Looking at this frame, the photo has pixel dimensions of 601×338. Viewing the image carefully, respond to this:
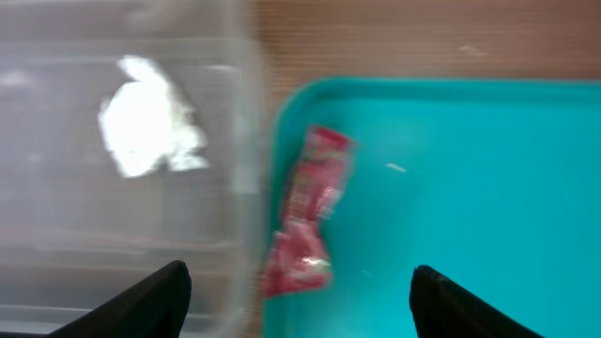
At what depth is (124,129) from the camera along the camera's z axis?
261 millimetres

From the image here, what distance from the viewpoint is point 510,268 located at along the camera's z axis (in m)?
0.23

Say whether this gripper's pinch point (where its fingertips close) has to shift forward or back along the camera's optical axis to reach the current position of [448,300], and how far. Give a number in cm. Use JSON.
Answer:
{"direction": "back", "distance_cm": 2.3}

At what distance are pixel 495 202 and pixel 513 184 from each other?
0.02 metres

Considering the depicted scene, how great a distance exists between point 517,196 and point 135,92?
319mm

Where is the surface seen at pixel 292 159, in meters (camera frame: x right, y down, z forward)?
(-0.007, -0.009, 0.247)

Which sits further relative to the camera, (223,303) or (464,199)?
(223,303)

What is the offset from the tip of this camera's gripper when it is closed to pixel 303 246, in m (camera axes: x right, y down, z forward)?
(0.003, 0.025, 0.138)

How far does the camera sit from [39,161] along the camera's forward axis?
274 mm

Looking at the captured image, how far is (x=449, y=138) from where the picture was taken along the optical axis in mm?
234

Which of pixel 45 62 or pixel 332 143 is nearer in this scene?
pixel 332 143

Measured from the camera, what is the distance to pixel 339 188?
9.58 inches

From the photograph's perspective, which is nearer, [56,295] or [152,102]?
[152,102]

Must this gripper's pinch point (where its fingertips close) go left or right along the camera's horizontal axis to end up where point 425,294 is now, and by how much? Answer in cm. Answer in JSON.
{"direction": "right", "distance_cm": 3.6}

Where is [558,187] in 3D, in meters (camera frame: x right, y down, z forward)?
(0.193, 0.013, 0.227)

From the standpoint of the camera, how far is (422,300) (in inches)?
3.46

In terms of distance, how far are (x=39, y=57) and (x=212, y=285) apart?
248mm

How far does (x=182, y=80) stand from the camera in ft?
0.84

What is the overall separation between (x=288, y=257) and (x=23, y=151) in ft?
0.86

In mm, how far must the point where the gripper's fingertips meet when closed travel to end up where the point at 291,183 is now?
144

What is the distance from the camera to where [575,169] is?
0.736 ft

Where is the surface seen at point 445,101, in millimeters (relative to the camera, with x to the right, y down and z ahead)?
(111, -52, 233)

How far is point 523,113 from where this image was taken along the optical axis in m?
0.23

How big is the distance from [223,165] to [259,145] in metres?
0.04

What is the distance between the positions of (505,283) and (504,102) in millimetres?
139
